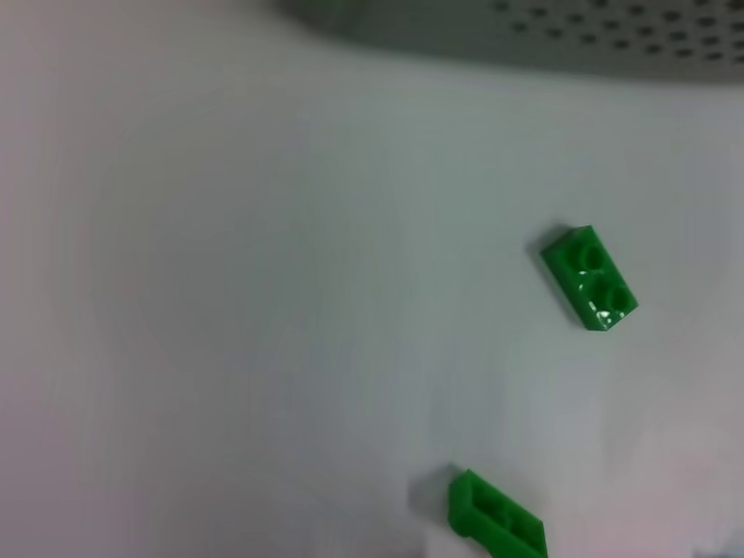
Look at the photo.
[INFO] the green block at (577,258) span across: 0.7 in
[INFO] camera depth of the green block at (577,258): 8.7 in
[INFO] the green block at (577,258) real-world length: 1.3 in
